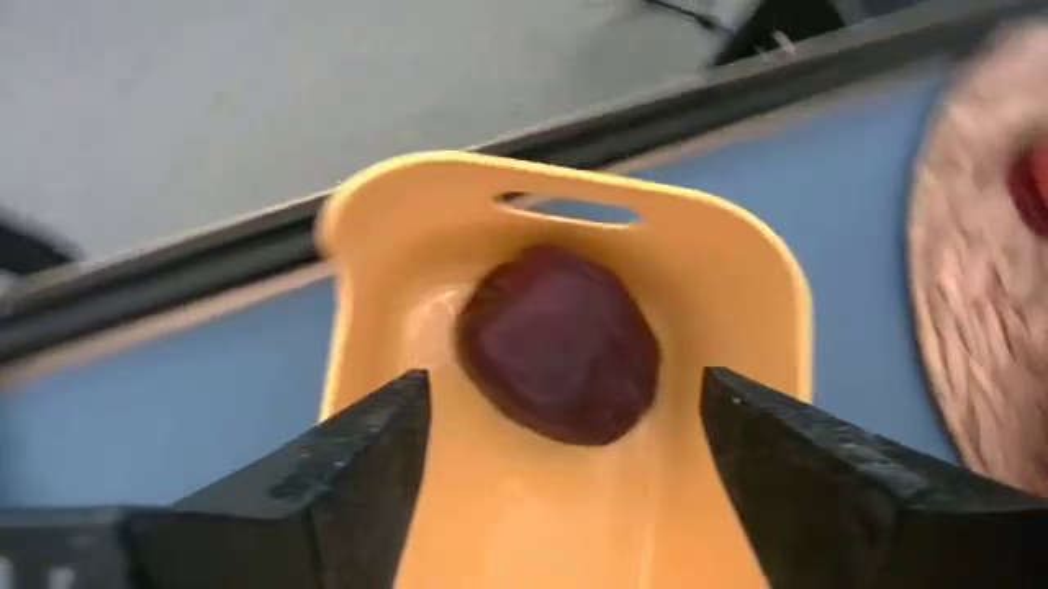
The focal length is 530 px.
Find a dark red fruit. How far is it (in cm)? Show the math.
Position in the image: (560, 362)
Edge pixels: (499, 267), (623, 432)
Size in pixels = √((623 - 499)² + (432 - 267)²) = 206 px
Actual size ≈ 7.2 cm
Depth = focal length · actual size / size in pixels = 530 · 7.2 / 206 = 18.5 cm
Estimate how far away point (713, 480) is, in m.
0.189
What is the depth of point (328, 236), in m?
0.148
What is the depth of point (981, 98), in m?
0.266
